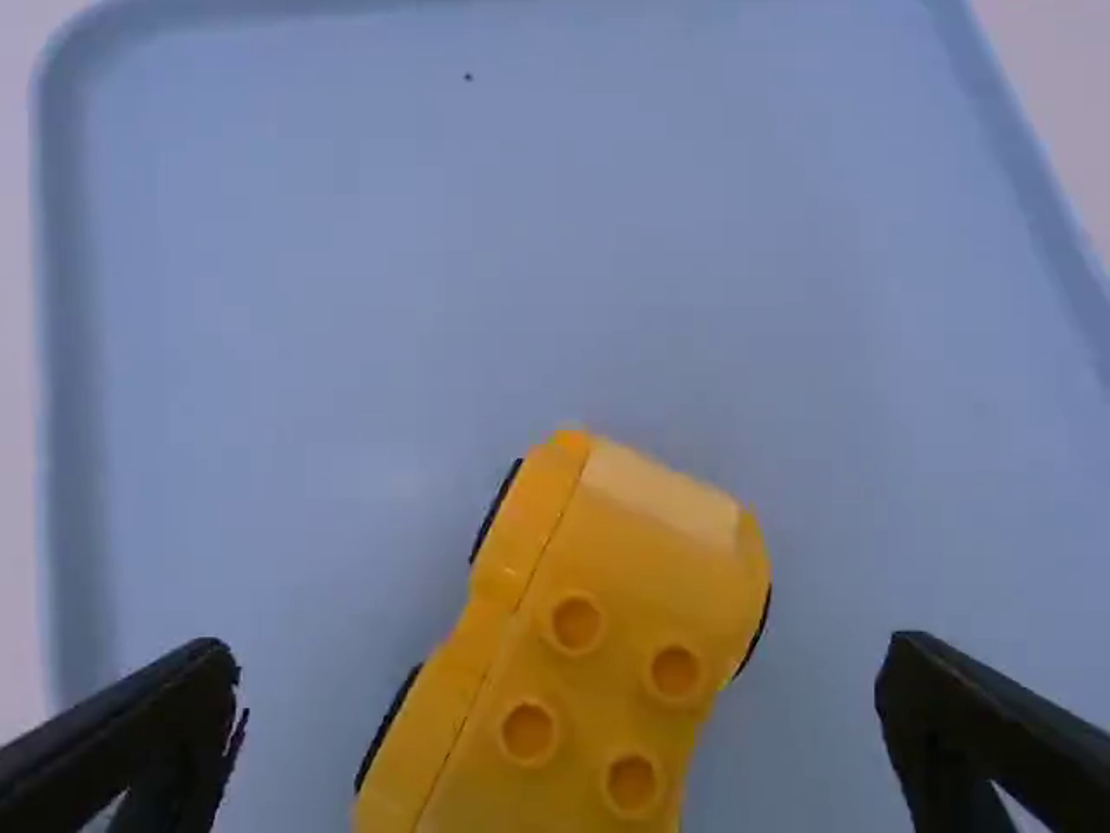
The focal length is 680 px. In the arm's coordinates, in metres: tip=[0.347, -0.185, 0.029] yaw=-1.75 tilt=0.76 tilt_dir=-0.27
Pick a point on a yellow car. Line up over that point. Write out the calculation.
Yellow car: at (599, 696)
Going straight down, the gripper lands at: (553, 668)
Offset right in the picture: about 0.008 m
Offset up in the picture: about -0.005 m
Picture right, in the arm's axes = (cos(yaw), sin(yaw)) = (cos(-1.75), sin(-1.75)) = (-0.178, -0.984)
Picture up, in the arm's axes = (-sin(yaw), cos(yaw)) = (0.984, -0.178)
Move = offset right * picture right + offset up * picture up = 0.008 * (-0.178, -0.984) + (-0.005) * (0.984, -0.178) = (-0.006, -0.007) m
Goal = tip + move = (0.347, -0.185) + (-0.006, -0.007) = (0.341, -0.192) m
Distance to move = sqrt((-0.006)^2 + (-0.007)^2) = 0.009 m
Lined up before moving (within 0.02 m)? 0.009 < 0.02, so yes
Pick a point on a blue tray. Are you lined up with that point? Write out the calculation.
Blue tray: at (349, 261)
Going straight down, the gripper lands at: (553, 668)
Offset right in the picture: about -0.051 m
Offset up in the picture: about 0.103 m
Picture right, in the arm's axes = (cos(yaw), sin(yaw)) = (cos(-1.75), sin(-1.75)) = (-0.178, -0.984)
Picture up, in the arm's axes = (-sin(yaw), cos(yaw)) = (0.984, -0.178)
Move = offset right * picture right + offset up * picture up = -0.051 * (-0.178, -0.984) + 0.103 * (0.984, -0.178) = (0.110, 0.032) m
Goal = tip + move = (0.347, -0.185) + (0.110, 0.032) = (0.457, -0.153) m
Distance to move = sqrt(0.110^2 + 0.032^2) = 0.115 m
Lined up (within 0.02 m)? 0.115 >= 0.02, so no
